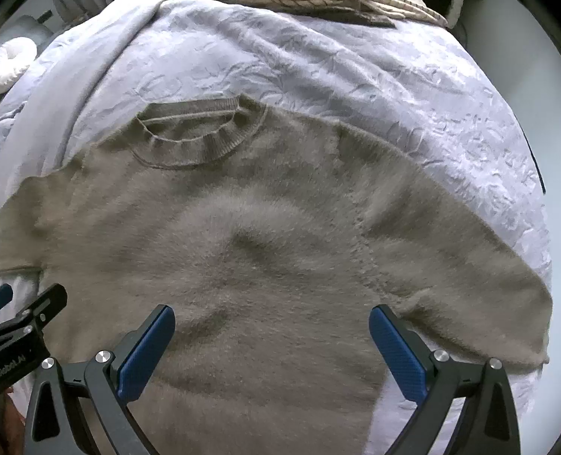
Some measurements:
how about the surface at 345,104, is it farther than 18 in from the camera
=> No
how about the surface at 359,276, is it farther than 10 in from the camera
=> No
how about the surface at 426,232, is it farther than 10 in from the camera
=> No
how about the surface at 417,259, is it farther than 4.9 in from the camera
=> Yes
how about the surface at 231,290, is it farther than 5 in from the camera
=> Yes
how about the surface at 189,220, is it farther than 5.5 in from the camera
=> Yes
